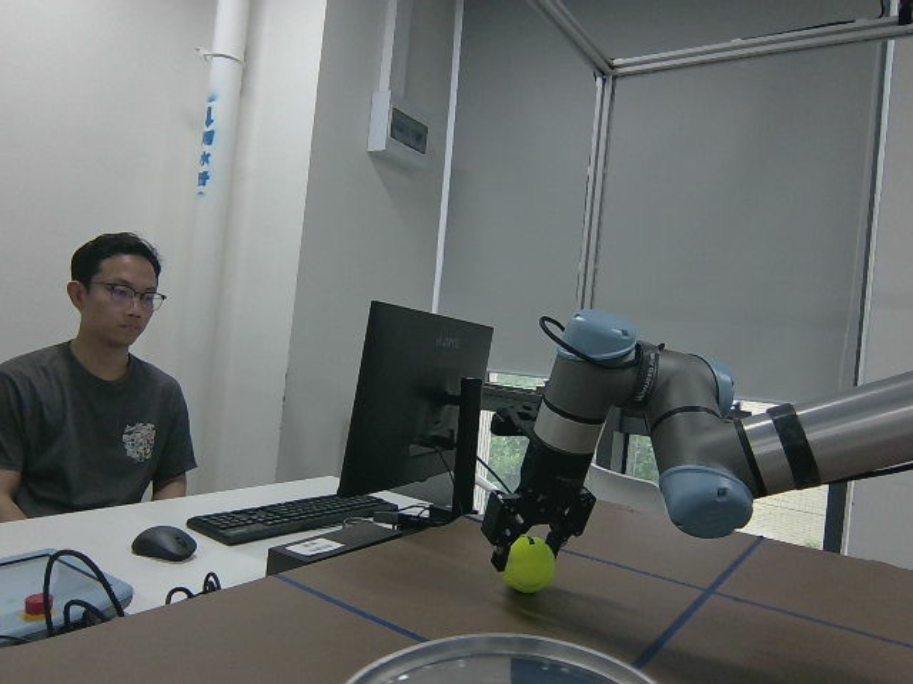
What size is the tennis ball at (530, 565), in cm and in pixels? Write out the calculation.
Actual span ≈ 6.5 cm
Opposite edges: (522, 592), (539, 538)
Span in the image = √((539 − 522)² + (592 − 538)²) = 57 px
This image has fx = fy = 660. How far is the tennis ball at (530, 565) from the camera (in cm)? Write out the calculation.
Distance = focal length × actual span ÷ span in the image = 660 × 6.5 ÷ 57 = 75.3 cm
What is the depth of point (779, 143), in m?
2.41
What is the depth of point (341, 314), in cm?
255.6
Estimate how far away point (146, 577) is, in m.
0.97
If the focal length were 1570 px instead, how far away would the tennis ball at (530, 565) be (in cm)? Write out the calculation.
Distance = focal length × actual span ÷ span in the image = 1570 × 6.5 ÷ 57 = 179.0 cm
